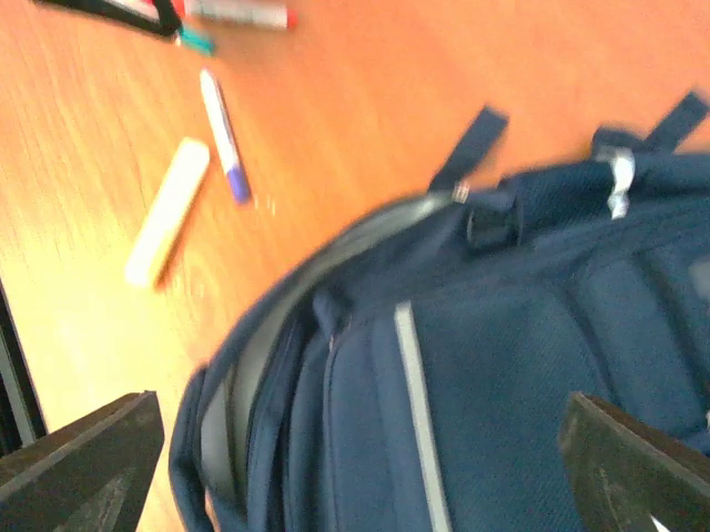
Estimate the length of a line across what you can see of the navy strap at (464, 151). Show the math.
Real span ≈ 2.4 cm
Endpoints: (456, 145), (479, 162)
Apparent span = √((479 − 456)² + (162 − 145)²) = 29 px
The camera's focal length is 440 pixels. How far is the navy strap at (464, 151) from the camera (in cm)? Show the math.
Depth = focal length × real span / apparent span = 440 × 2.4 / 29 = 36.4 cm
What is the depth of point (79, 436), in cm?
7.0
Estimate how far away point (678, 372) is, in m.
0.254
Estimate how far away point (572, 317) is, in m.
0.270
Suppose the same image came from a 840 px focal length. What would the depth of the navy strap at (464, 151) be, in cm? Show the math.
Depth = focal length × real span / apparent span = 840 × 2.4 / 29 = 69.5 cm
